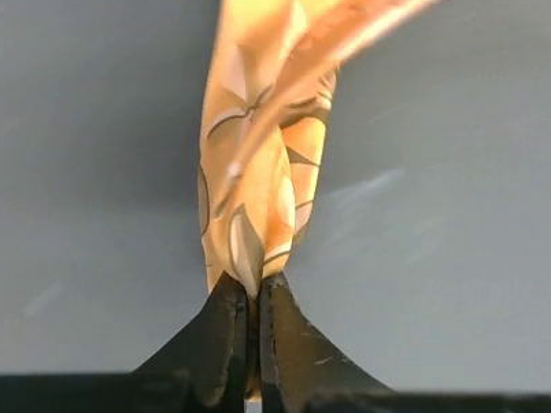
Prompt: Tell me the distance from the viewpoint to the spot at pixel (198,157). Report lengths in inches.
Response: 6 in.

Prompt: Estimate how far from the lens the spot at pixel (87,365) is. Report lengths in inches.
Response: 8 in.

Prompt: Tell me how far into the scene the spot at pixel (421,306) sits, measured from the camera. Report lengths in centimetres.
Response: 18 cm.

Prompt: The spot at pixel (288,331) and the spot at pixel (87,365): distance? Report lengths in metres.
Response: 0.13 m.

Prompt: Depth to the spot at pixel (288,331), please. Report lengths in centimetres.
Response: 10 cm.

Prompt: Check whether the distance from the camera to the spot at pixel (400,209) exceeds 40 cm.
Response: Nope.

